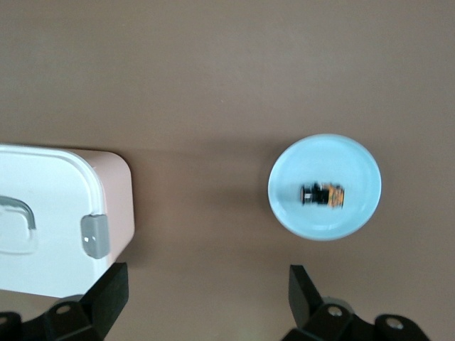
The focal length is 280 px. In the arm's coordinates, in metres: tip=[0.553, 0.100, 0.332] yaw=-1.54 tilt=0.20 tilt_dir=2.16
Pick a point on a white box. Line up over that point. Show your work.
White box: pixel (67, 218)
Where the gripper would land: (253, 163)
Offset right in the image ≈ -0.254 m
Offset up in the image ≈ -0.056 m
Image right, in the arm's axes = (cos(yaw), sin(yaw)) = (cos(-1.54), sin(-1.54)) = (0.031, -1.000)
Image up, in the arm's axes = (-sin(yaw), cos(yaw)) = (1.000, 0.031)
Move = offset right × image right + offset up × image up = -0.254 × (0.031, -1.000) + (-0.056) × (1.000, 0.031) = (-0.064, 0.252) m
Target = tip + move = (0.553, 0.100) + (-0.064, 0.252) = (0.489, 0.352) m
Distance to move = √((-0.064)² + 0.252²) = 0.260 m
Lined up already (within 0.02 m)? 0.260 ≥ 0.02, so no
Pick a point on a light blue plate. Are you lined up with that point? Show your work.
Light blue plate: pixel (325, 158)
Where the gripper would land: (253, 163)
Offset right in the image ≈ 0.122 m
Offset up in the image ≈ 0.013 m
Image right, in the arm's axes = (cos(yaw), sin(yaw)) = (cos(-1.54), sin(-1.54)) = (0.031, -1.000)
Image up, in the arm's axes = (-sin(yaw), cos(yaw)) = (1.000, 0.031)
Move = offset right × image right + offset up × image up = 0.122 × (0.031, -1.000) + 0.013 × (1.000, 0.031) = (0.017, -0.122) m
Target = tip + move = (0.553, 0.100) + (0.017, -0.122) = (0.570, -0.022) m
Distance to move = √(0.017² + (-0.122)²) = 0.123 m
Lined up (within 0.02 m)? 0.123 ≥ 0.02, so no
